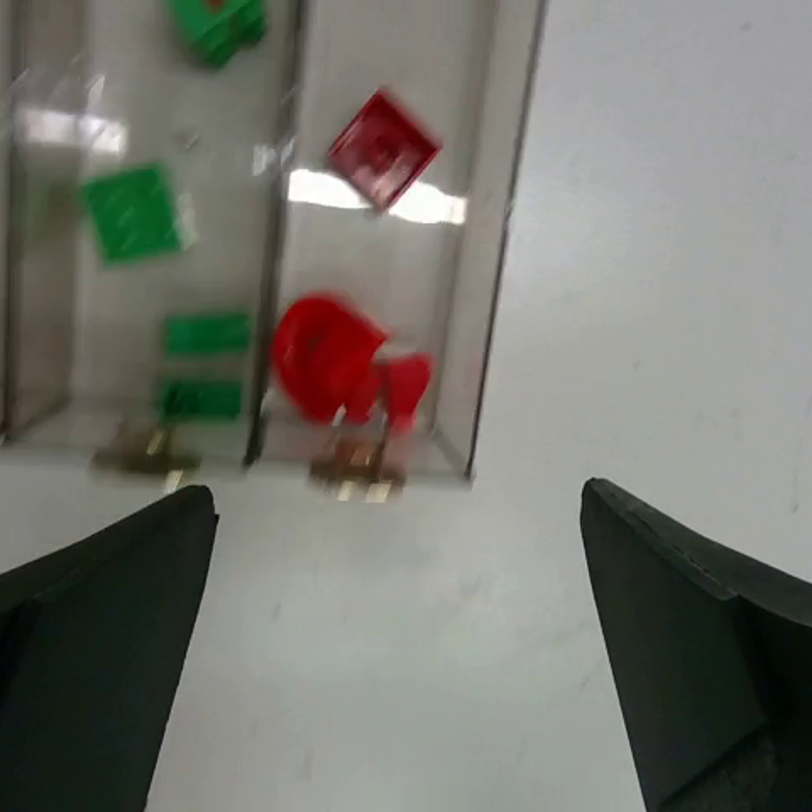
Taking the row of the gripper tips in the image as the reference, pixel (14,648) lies below it.
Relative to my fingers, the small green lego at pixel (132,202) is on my left.
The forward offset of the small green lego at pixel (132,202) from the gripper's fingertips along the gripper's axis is 0.133 metres.
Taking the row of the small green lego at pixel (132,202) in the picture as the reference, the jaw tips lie below it.
